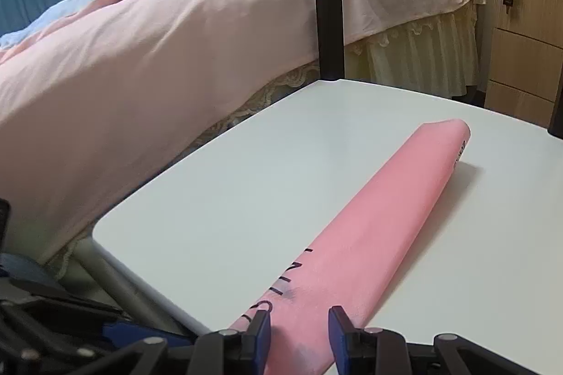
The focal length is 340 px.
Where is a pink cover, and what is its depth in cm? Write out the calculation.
Pixel: (350, 265)
Endpoints: (315, 239), (380, 298)
Apparent span = √((380 − 315)² + (298 − 239)²) = 88 px
Actual span ≈ 4.7 cm
Depth = focal length × actual span / apparent span = 340 × 4.7 / 88 = 18.2 cm
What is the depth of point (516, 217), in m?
0.215
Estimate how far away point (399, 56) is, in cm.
57.6
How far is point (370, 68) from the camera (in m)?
0.538
